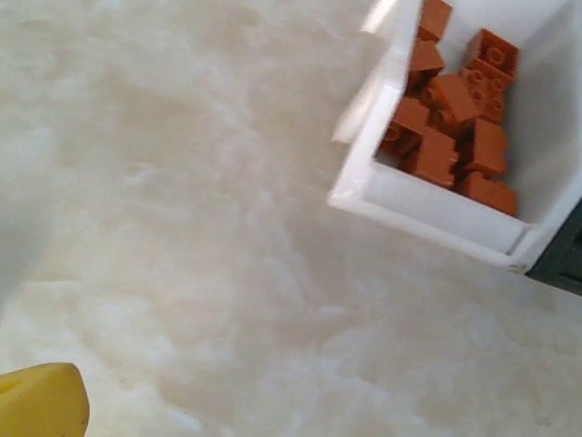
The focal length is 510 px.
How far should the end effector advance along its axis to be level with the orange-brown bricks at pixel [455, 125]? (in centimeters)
I'd say 22.3 centimeters.
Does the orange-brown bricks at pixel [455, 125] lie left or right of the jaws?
Should be right.
